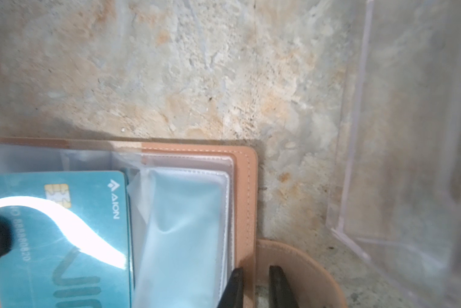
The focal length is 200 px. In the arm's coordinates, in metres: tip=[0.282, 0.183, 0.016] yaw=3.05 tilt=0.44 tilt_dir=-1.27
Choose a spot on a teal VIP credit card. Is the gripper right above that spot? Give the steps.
Teal VIP credit card: at (70, 250)
Going straight down, the gripper lands at: (259, 274)
Error right in the image: about -0.092 m
Error up in the image: about 0.008 m
Image right, in the arm's axes = (cos(yaw), sin(yaw)) = (cos(3.05), sin(3.05)) = (-0.996, 0.091)
Image up, in the arm's axes = (-sin(yaw), cos(yaw)) = (-0.091, -0.996)
Move = error right * image right + error up * image up = -0.092 * (-0.996, 0.091) + 0.008 * (-0.091, -0.996) = (0.091, -0.016) m
Goal = tip + move = (0.282, 0.183) + (0.091, -0.016) = (0.373, 0.167) m
Distance to move = sqrt(0.091^2 + (-0.016)^2) = 0.092 m
Lined up (within 0.02 m)? 0.092 >= 0.02, so no
